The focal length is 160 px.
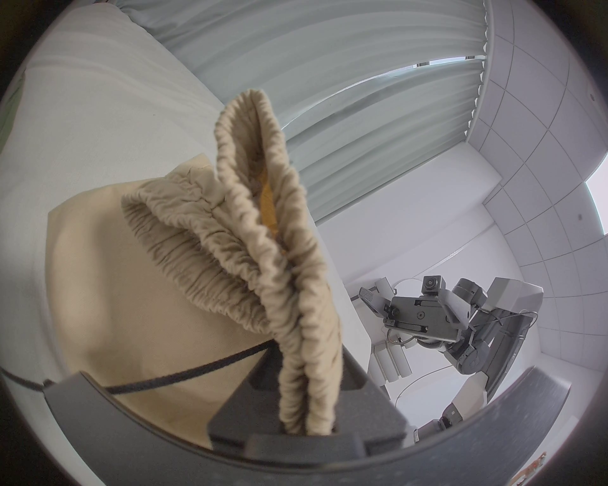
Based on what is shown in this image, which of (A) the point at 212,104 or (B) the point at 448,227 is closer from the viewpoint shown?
(A) the point at 212,104

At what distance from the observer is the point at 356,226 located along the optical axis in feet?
7.02

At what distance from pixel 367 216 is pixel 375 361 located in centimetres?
195.9

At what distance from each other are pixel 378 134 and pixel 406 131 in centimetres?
37.3

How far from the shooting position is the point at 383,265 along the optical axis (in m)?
2.21

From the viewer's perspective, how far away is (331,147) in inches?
49.29

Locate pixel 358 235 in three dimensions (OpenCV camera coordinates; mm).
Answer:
(734, -111, 2144)

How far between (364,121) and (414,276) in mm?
2141

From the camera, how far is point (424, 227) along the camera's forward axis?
198.6cm

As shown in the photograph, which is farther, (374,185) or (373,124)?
(374,185)

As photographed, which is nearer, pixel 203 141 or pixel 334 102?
pixel 203 141

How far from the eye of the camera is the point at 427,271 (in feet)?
6.87

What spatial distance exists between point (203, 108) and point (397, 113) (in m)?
1.47

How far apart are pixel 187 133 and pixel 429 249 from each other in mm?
2821

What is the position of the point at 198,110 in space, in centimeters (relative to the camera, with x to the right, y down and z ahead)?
(-33.9, -42.7, 37.8)

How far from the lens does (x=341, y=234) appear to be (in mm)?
2182

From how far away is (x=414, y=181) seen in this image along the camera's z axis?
1922mm

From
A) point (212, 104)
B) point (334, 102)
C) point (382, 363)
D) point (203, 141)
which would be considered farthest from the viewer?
point (382, 363)

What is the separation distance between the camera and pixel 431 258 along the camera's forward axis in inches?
81.91

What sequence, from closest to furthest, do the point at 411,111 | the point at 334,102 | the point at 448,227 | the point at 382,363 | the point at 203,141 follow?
the point at 203,141
the point at 334,102
the point at 411,111
the point at 382,363
the point at 448,227

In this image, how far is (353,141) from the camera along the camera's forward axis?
4.143ft

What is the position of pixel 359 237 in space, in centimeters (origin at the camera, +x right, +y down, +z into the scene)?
(75.2, -8.6, 214.4)

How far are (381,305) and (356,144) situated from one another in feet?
4.92
